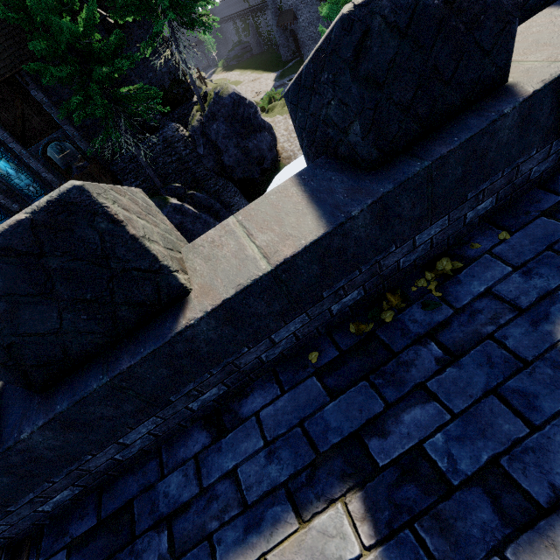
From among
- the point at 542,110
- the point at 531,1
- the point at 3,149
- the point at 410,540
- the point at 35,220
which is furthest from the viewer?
the point at 3,149

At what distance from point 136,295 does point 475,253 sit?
2891 millimetres

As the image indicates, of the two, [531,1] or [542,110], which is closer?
[542,110]

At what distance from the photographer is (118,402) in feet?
6.66

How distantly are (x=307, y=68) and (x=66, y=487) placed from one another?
3.88 meters

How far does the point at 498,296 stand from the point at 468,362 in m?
0.67

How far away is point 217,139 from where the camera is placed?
60.4 ft

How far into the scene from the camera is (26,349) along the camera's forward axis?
5.92 ft

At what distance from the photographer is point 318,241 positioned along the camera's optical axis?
196 cm

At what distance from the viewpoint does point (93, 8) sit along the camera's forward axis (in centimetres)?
1227

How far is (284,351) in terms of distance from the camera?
2.56 meters

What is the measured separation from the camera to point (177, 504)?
2.22m

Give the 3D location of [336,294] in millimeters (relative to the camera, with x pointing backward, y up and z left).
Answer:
(-2402, -124, -484)

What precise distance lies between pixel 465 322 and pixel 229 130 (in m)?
19.8

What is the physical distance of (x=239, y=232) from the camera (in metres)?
2.37

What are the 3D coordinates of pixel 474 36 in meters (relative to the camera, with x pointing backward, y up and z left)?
(-1.87, 1.63, -1.30)

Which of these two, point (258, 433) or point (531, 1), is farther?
point (531, 1)

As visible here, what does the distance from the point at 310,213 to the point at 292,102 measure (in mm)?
1244

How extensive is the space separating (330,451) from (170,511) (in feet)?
4.52

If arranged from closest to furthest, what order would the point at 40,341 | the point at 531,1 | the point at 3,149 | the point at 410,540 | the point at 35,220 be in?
the point at 35,220 → the point at 410,540 → the point at 40,341 → the point at 531,1 → the point at 3,149

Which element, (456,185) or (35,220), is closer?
(35,220)

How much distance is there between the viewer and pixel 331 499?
1.89m

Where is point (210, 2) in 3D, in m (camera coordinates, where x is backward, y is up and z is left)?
(-14.80, 14.68, 3.68)
